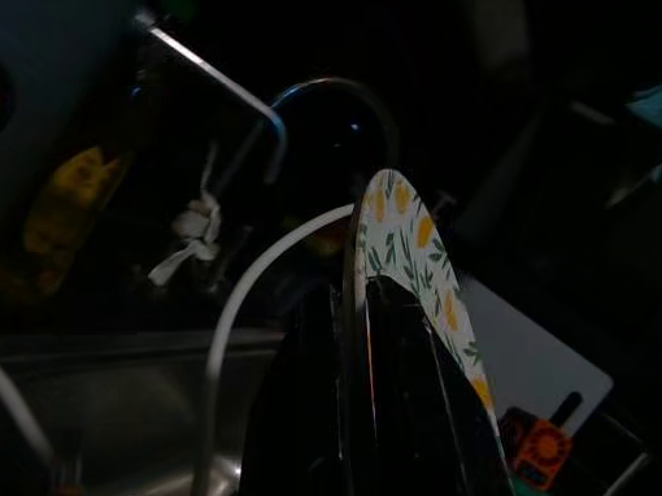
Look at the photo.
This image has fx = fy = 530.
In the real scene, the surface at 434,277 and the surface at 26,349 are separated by 33 centimetres, point to point.
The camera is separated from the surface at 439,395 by 8 centimetres.
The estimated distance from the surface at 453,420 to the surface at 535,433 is 72 centimetres.
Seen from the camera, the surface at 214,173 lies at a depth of 51 centimetres.
